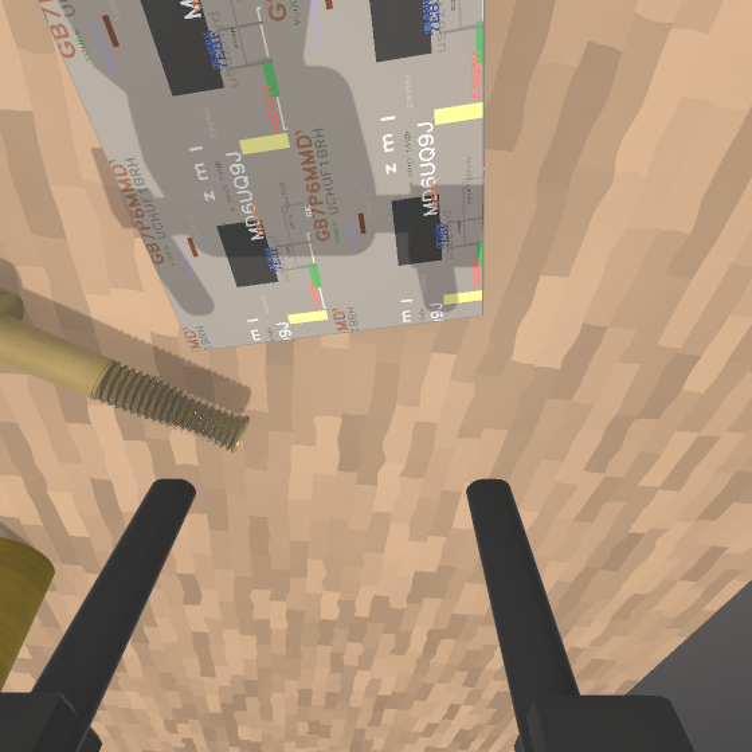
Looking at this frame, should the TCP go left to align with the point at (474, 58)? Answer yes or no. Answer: No.
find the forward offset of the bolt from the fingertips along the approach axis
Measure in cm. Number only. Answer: 6.7
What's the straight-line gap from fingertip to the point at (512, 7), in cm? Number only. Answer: 16.0
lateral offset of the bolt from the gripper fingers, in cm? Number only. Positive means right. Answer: -10.3
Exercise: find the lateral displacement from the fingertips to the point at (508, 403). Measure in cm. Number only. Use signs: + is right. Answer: +8.2
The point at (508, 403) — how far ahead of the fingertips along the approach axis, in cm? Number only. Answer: 9.5
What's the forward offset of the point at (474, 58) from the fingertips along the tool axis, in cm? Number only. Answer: 6.6
